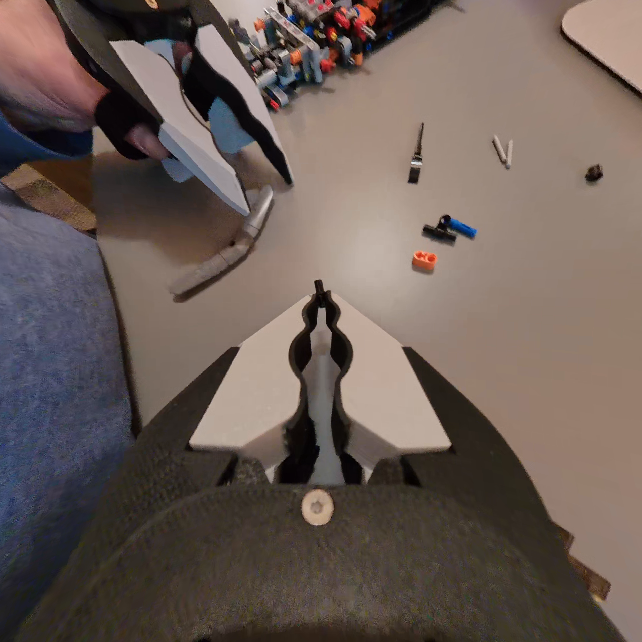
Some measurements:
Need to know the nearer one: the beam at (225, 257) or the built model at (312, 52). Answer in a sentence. For the beam at (225, 257) versus the built model at (312, 52), closer to the camera is the beam.
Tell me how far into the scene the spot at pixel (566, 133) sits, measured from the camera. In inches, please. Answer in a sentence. The spot at pixel (566, 133) is at a depth of 8.1 inches.
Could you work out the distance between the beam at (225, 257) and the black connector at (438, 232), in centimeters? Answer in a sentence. The straight-line distance between the beam at (225, 257) and the black connector at (438, 232) is 15.5 centimeters.
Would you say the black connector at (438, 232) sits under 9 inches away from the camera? Yes
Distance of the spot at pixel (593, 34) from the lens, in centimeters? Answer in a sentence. The spot at pixel (593, 34) lies at roughly 22.8 centimeters from the camera.
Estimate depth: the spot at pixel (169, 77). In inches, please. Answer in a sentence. The spot at pixel (169, 77) sits 6.2 inches from the camera.
